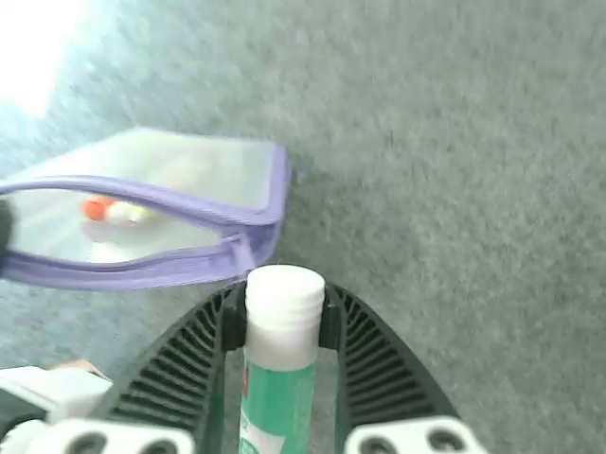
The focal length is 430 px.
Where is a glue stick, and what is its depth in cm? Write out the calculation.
Pixel: (285, 295)
Edge pixels: (246, 358), (314, 361)
Size in the image = √((314 − 246)² + (361 − 358)²) = 68 px
Real size ≈ 2.0 cm
Distance from the camera = focal length × real size ÷ size in the image = 430 × 2.0 ÷ 68 = 12.6 cm
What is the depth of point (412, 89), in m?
0.359
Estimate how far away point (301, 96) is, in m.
0.366
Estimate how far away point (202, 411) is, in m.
0.084
